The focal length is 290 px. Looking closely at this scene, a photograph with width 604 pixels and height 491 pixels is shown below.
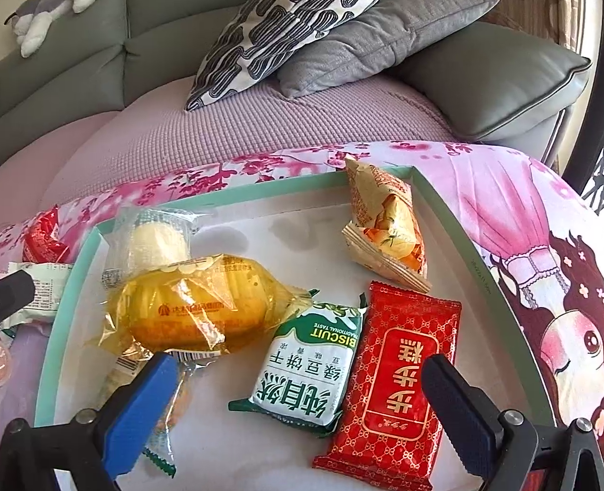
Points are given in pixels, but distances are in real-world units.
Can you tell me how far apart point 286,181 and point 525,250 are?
20.9 cm

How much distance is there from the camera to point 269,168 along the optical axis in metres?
0.286

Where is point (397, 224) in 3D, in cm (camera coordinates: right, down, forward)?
(5.6, -1.3, 16.4)

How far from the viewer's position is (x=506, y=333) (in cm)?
13.5

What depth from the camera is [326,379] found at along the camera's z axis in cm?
12.3

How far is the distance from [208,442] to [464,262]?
0.193m

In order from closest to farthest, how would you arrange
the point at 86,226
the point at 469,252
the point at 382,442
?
the point at 382,442
the point at 469,252
the point at 86,226

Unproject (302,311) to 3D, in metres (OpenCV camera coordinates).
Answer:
(0.000, 0.034, 0.146)

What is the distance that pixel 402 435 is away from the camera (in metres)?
0.112

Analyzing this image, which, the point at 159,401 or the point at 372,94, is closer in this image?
the point at 159,401

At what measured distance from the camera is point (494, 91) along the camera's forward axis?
30.6cm

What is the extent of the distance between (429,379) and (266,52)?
1.429 ft

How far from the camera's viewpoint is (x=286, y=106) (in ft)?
1.269

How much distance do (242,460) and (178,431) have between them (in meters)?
0.041

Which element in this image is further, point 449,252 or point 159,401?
point 449,252

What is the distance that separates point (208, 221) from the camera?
23.8cm

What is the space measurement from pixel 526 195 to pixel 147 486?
1.315ft

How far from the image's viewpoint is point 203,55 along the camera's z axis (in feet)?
2.240

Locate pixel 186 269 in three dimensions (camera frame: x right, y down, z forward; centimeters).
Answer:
(-5.5, 1.1, 13.2)

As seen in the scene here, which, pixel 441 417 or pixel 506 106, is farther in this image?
pixel 506 106

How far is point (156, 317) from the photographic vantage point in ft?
0.406

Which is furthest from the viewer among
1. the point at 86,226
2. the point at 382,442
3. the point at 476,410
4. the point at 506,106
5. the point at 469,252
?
the point at 506,106

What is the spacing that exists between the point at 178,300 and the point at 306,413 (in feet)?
0.257
